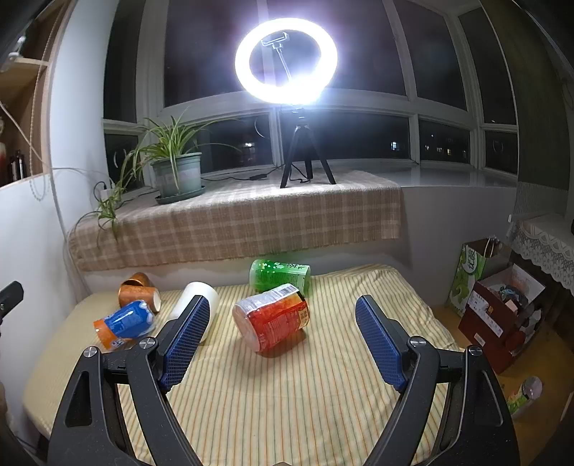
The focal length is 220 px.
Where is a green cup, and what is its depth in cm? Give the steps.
Position in the image: (280, 276)
Opposite edges: (249, 276), (310, 278)
Size in the image = √((310 - 249)² + (278 - 276)²) = 61 px
Physical size ≈ 12.2 cm
Distance from the camera = focal length · physical size / size in the image = 220 · 12.2 / 61 = 44.0 cm
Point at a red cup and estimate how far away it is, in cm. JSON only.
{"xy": [274, 315], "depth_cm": 29.2}
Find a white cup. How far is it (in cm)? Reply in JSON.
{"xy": [200, 289], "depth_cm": 36.4}
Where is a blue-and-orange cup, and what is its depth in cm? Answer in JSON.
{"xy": [124, 324], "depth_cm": 29.4}
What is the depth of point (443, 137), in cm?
115.7
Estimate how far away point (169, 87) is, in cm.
92.4
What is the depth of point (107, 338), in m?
0.263
